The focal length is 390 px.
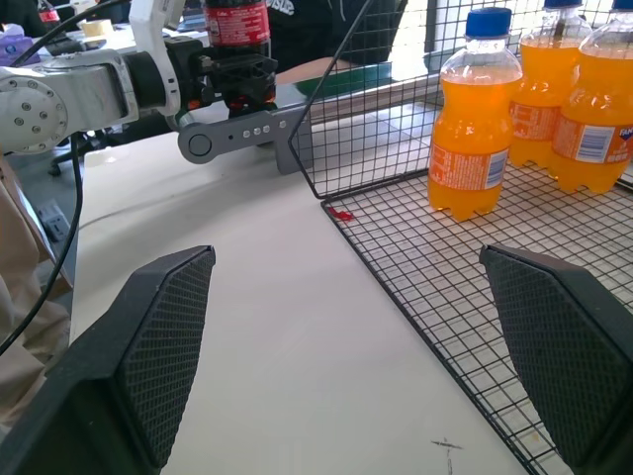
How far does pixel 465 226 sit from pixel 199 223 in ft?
0.861

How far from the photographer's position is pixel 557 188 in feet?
1.251

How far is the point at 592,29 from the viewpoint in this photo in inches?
13.53

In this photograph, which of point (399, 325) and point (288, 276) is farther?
point (288, 276)

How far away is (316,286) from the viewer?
313mm

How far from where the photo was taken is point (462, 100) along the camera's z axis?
29.3 cm

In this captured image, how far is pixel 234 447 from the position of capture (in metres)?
0.216

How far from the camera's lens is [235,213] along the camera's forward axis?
416 millimetres

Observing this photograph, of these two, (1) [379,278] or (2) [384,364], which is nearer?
(2) [384,364]

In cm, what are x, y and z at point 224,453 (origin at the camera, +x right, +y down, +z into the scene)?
(-4.8, 11.9, 21.3)

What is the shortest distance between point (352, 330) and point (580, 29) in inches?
12.86

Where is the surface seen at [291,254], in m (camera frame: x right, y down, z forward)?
(-0.018, 0.016, 0.348)

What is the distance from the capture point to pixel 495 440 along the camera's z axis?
8.02 inches

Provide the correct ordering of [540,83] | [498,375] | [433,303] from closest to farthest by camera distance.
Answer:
[498,375] → [433,303] → [540,83]

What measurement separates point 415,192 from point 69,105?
324 millimetres

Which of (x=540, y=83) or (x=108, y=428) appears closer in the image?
(x=108, y=428)

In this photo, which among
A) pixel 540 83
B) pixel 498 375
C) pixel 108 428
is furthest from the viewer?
pixel 540 83

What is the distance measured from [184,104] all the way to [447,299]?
298mm

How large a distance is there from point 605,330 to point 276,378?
0.700ft

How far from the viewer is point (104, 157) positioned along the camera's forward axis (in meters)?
0.580

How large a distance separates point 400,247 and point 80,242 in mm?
324

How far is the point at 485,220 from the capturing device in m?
0.355

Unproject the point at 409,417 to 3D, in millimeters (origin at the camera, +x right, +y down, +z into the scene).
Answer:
(56, 102, 219)
